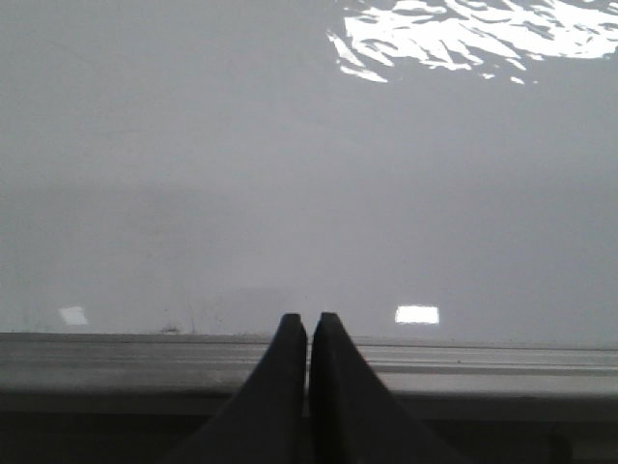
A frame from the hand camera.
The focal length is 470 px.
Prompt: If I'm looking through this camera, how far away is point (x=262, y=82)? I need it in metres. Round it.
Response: 0.17 m from the camera.

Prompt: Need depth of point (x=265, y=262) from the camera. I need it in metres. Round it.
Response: Point (x=265, y=262) sits about 0.17 m away.

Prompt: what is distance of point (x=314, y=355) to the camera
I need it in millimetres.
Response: Approximately 97 mm.

